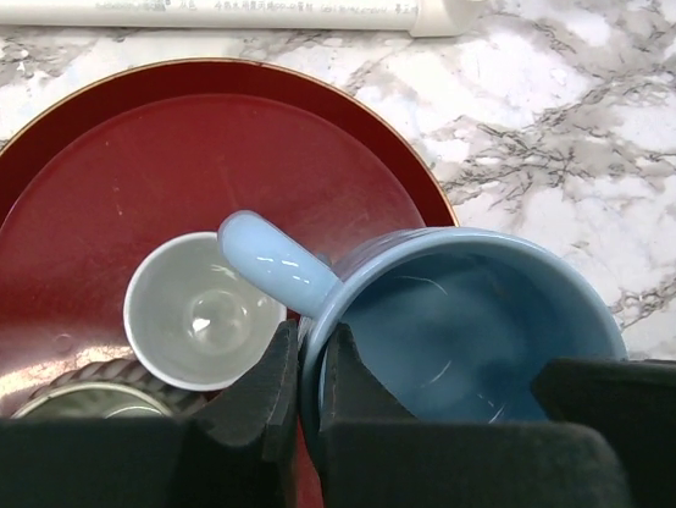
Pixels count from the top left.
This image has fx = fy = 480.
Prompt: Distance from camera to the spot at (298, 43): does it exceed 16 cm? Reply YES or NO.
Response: YES

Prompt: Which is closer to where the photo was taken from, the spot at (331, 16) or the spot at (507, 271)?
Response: spot at (507, 271)

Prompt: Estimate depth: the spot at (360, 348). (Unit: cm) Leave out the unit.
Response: 17.1

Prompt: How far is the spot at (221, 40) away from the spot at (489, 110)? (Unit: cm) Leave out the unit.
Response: 19.9

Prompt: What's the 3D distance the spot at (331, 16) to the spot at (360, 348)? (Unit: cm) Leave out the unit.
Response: 24.8

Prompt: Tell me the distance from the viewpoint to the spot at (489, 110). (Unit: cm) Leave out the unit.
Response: 36.0

